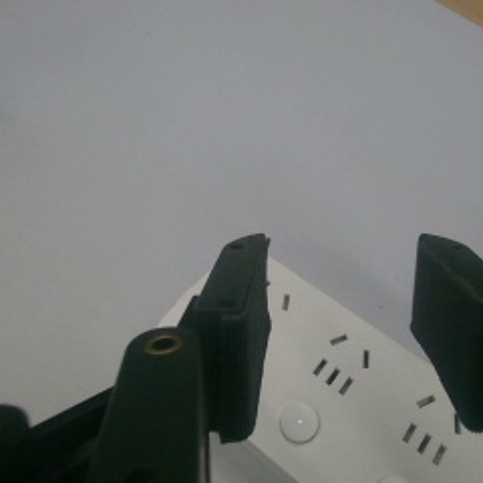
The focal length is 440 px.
Query: To get the power strip centred in the shot as soon as possible, should the camera turn right or left?
Result: right
Query: Suppose another picture is butted against this photo's right edge. Is the power strip nearer that shared border than the opposite edge?
Result: yes
